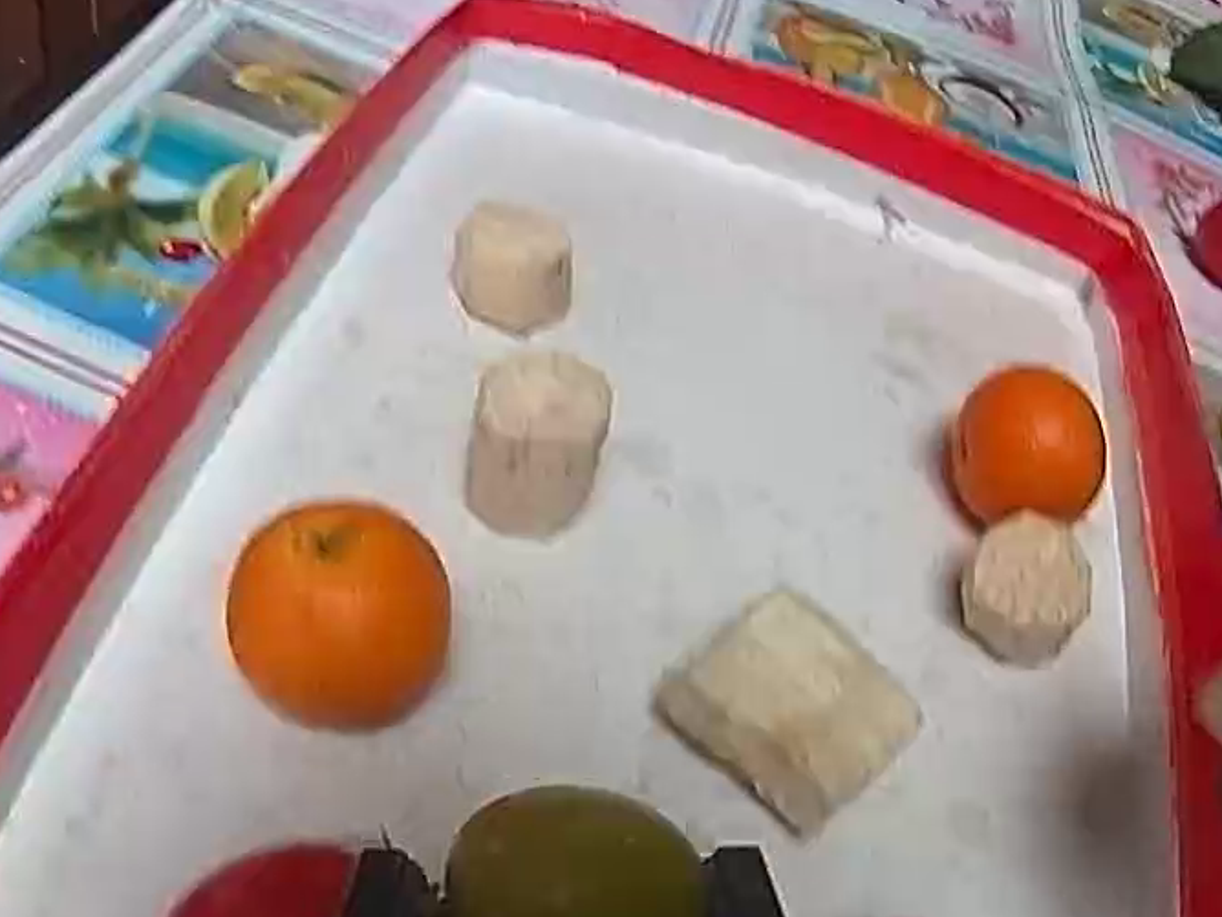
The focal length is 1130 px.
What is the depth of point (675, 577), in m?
0.203
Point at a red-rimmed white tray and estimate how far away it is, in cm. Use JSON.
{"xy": [798, 268], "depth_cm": 26.5}
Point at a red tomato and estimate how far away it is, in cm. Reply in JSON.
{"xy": [269, 912], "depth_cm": 12.9}
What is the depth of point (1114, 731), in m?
0.201
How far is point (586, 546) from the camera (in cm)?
20.4
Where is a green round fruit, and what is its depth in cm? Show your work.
Position in the image: (573, 895)
Opposite edges: (445, 906), (701, 906)
Span in the image = 701 - 445 = 256 px
True span ≈ 2.5 cm
Depth = focal length × true span / span in the image = 1130 × 2.5 / 256 = 11.0 cm
